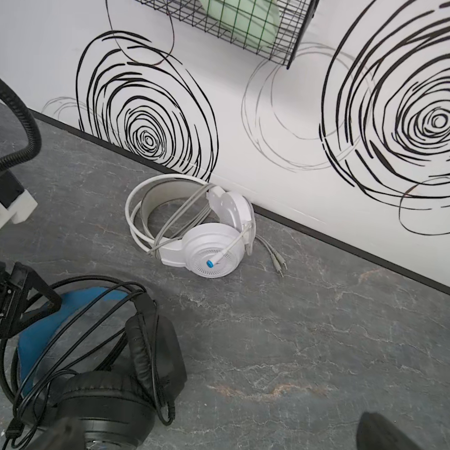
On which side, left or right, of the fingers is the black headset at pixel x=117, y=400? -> left
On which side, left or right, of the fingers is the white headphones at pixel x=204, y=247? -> left
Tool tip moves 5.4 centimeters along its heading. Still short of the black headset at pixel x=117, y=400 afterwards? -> yes
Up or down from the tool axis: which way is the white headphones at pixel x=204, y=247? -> down
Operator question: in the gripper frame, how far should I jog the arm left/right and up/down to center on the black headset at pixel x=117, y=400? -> 9.0 centimeters to the left, then 13.7 centimeters down
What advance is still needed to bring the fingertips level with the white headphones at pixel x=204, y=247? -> ~31.9 centimeters
